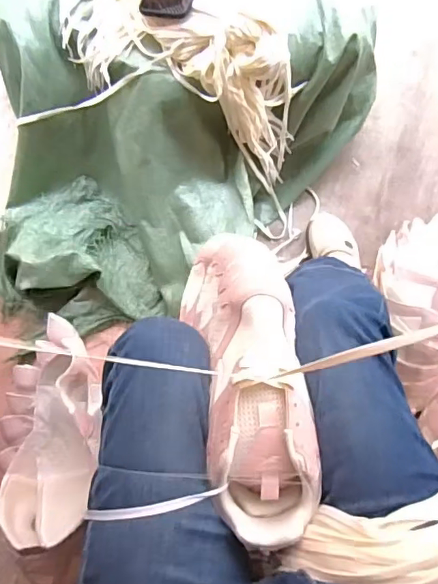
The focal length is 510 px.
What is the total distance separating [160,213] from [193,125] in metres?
0.161

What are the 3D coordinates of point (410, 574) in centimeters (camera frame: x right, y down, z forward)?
(15.3, 22.5, 39.9)

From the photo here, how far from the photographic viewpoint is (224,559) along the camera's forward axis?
43.8 centimetres

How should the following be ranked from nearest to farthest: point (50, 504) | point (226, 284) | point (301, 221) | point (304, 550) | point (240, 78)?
point (304, 550), point (226, 284), point (50, 504), point (240, 78), point (301, 221)

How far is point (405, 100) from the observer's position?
112.2 centimetres

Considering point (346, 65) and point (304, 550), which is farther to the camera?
point (346, 65)

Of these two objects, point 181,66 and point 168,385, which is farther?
point 181,66

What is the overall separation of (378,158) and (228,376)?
777mm

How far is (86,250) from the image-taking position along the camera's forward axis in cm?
96.2

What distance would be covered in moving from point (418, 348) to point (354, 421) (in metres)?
0.384

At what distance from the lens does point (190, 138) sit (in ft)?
2.872

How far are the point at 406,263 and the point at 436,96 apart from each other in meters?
0.501

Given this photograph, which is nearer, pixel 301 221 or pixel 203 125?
pixel 203 125

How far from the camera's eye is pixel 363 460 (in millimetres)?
443

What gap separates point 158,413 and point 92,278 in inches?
20.22

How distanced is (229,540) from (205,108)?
2.181 ft

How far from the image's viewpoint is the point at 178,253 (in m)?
0.923

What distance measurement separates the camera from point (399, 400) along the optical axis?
47.8 cm

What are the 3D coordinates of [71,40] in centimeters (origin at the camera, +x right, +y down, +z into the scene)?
(-24.4, -41.6, 84.8)

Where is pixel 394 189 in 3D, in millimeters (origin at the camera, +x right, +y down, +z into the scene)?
(369, -215, 1053)

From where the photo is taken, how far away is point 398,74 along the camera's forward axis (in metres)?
1.147

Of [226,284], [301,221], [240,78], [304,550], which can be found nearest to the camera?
[304,550]

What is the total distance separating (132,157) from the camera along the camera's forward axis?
863mm
